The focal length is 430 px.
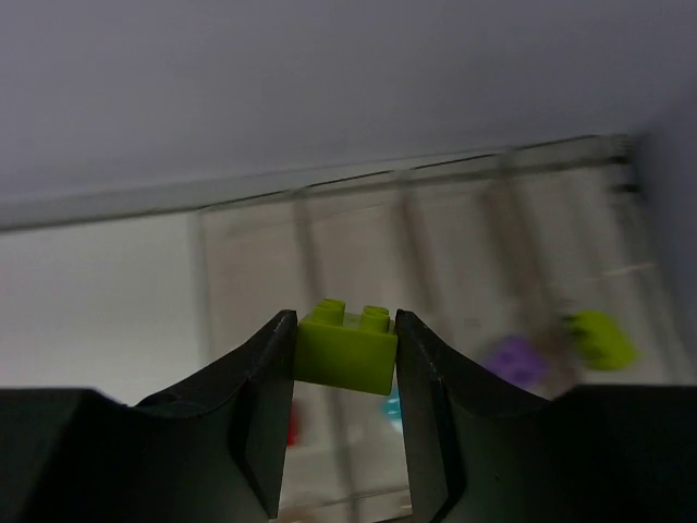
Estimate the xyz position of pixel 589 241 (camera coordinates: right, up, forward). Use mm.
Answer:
(207, 16, 359)

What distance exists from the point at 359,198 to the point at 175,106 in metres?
0.162

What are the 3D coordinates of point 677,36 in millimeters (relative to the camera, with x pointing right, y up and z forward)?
(229, 153, 292)

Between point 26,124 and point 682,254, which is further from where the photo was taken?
point 682,254

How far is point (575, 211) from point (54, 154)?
429mm

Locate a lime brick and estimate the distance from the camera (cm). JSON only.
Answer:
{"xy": [349, 351], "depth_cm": 13.0}

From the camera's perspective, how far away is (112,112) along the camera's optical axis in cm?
29.6

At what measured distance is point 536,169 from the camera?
377mm

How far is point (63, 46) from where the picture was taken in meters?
0.239

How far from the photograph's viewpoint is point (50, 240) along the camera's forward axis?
0.375 meters

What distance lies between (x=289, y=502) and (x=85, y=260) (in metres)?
0.261

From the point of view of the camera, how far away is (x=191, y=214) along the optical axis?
37.8 centimetres

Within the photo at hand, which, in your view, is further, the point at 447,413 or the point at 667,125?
the point at 667,125

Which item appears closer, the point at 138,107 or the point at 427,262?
the point at 138,107

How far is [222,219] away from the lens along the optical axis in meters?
0.376

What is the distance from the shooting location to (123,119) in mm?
303

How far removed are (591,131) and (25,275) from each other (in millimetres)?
525

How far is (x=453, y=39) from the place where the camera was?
0.271 metres
